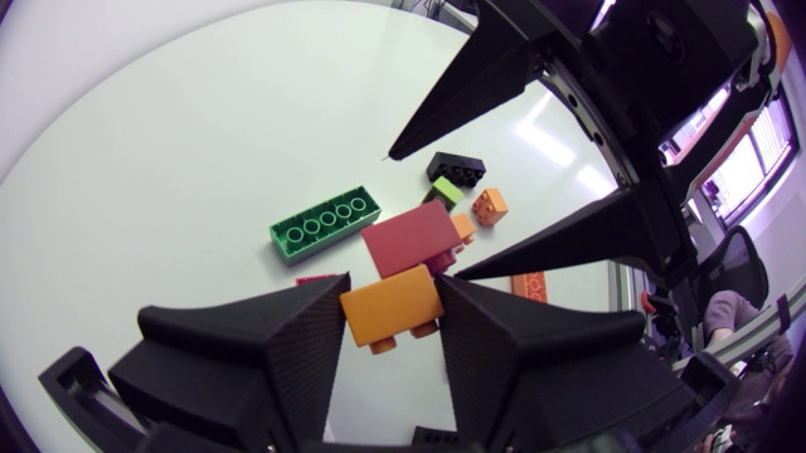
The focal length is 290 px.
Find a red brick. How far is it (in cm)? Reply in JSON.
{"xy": [409, 237], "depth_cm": 9.9}
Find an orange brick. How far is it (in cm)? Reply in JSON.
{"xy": [392, 312], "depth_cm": 8.9}
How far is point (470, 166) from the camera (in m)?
0.32
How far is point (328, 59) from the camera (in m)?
0.43
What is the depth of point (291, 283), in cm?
21.4
